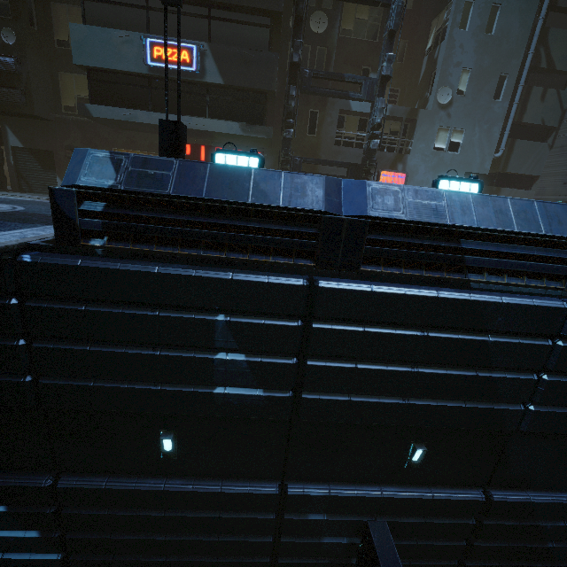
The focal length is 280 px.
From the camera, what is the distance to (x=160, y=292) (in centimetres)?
588

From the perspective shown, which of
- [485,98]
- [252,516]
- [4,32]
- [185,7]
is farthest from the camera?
[485,98]

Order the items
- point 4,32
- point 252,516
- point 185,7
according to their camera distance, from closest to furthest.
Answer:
point 252,516
point 185,7
point 4,32

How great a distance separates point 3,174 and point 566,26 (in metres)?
34.9

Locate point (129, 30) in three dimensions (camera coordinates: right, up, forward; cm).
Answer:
(-681, 1121, 1256)

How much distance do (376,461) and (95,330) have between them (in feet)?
25.8

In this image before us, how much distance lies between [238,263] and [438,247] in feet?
15.1

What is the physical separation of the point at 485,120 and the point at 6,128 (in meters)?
27.3

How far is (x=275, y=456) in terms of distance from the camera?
761 centimetres

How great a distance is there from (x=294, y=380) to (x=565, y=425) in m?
7.35

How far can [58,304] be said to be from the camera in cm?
591

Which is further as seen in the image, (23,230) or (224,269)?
(23,230)

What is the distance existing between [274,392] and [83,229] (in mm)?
5551

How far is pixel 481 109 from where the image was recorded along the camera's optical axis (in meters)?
16.5

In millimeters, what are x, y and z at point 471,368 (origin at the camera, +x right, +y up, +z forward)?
(4599, -2089, 6926)

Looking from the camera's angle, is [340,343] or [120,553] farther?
[120,553]

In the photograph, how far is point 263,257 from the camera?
6219 mm

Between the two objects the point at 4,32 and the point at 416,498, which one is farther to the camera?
the point at 4,32

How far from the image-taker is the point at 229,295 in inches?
235

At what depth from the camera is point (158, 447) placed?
735 cm

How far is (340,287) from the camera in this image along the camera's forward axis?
19.8ft

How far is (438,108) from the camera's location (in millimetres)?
16406

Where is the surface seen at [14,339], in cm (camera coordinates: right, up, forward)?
(-581, -122, 613)
